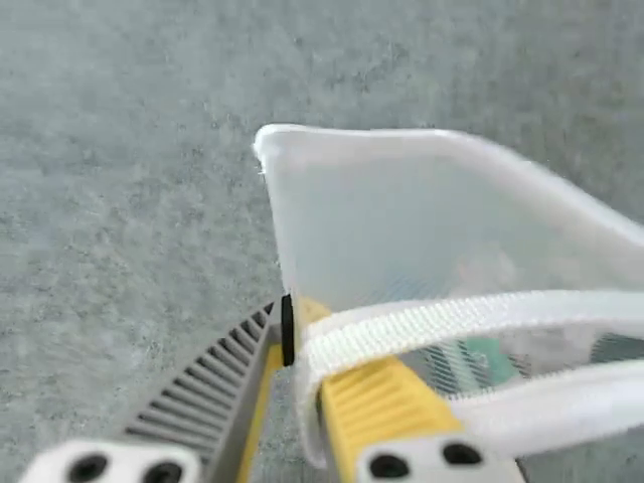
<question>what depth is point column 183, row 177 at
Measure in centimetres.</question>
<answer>28.9 centimetres</answer>
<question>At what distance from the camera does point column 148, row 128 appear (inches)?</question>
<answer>11.3 inches</answer>
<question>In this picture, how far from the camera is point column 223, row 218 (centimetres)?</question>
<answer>29.1 centimetres</answer>
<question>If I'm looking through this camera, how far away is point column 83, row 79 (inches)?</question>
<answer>11.3 inches</answer>
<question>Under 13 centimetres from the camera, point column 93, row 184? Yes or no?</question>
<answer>No</answer>
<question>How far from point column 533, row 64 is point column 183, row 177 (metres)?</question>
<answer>0.243 metres</answer>
